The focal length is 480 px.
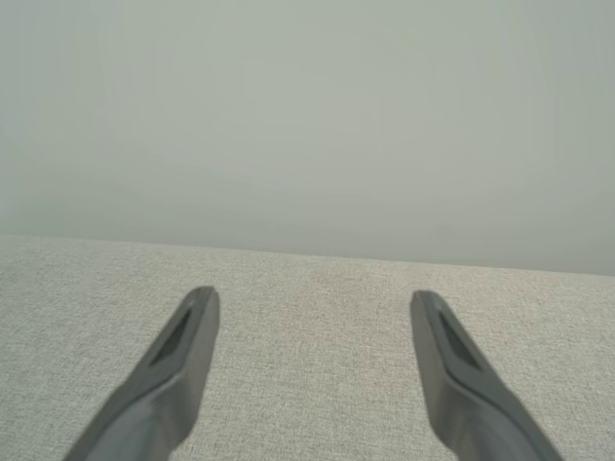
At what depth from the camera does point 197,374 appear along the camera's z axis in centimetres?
8.8

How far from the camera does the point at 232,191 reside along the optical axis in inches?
27.69

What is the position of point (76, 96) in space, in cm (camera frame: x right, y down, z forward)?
(-33.3, -19.2, 68.8)

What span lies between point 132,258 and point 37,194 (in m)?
0.428

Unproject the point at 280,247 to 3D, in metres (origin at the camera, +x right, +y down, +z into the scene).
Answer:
(-0.041, 0.027, 0.726)

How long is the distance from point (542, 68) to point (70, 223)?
73.1 cm

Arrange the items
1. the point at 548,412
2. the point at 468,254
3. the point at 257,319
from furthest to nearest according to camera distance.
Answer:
the point at 468,254 → the point at 257,319 → the point at 548,412

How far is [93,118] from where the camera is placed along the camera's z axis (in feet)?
2.287

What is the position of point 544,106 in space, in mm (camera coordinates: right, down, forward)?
(276, -143, 567)

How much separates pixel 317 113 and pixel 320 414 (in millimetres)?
431

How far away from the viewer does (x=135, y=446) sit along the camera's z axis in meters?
0.069

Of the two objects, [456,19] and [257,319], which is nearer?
[257,319]

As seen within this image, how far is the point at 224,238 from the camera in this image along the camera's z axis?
0.740m

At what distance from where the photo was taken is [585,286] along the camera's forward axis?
1.469 feet

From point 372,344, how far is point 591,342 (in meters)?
0.168

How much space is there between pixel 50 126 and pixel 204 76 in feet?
0.888

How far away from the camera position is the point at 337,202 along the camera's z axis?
674 millimetres

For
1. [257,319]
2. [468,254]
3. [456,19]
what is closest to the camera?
[257,319]

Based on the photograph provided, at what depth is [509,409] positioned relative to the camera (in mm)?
73

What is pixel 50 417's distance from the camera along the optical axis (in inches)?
10.85

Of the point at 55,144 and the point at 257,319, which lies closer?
the point at 257,319

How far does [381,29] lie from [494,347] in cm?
39.0

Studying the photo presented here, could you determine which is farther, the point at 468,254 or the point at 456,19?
the point at 468,254
